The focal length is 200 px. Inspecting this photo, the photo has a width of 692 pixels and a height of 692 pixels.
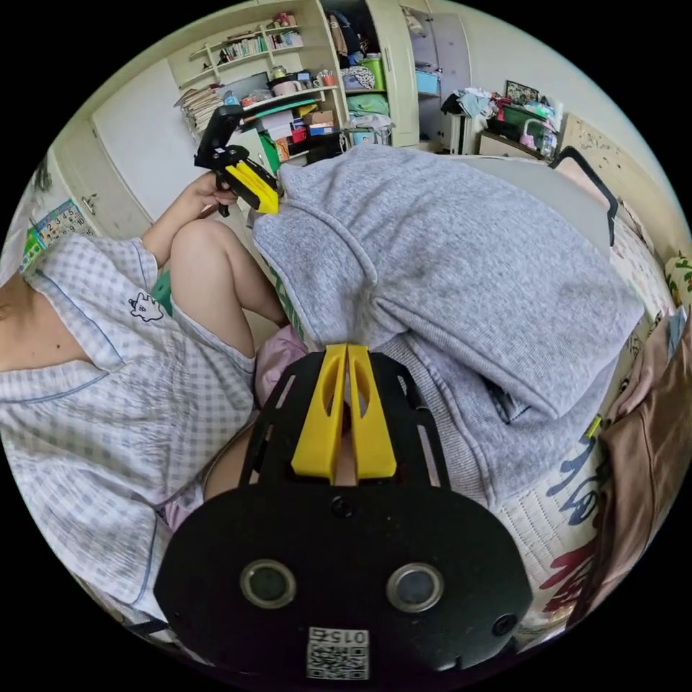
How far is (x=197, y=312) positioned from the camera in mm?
347

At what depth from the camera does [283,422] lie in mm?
73

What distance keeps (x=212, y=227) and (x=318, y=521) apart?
1.574 feet

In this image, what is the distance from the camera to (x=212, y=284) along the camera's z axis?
34.4cm

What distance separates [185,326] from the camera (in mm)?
342

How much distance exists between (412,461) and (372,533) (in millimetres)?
28

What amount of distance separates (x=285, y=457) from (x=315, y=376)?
0.04 meters

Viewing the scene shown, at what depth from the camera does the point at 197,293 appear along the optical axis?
333mm

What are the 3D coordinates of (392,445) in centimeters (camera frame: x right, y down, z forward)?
(1.6, 3.3, 6.5)

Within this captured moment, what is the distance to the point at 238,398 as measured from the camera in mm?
338

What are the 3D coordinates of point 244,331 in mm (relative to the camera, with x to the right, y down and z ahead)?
(-243, -47, 443)

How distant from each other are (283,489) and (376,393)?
0.05m

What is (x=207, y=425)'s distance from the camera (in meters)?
0.25

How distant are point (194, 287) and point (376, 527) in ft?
1.50

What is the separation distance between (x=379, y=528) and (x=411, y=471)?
0.074 ft

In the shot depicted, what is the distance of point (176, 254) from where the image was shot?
0.29 metres

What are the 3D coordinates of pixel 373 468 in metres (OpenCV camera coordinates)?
(0.009, 0.037, 0.058)

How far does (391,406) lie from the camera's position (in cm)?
8.1
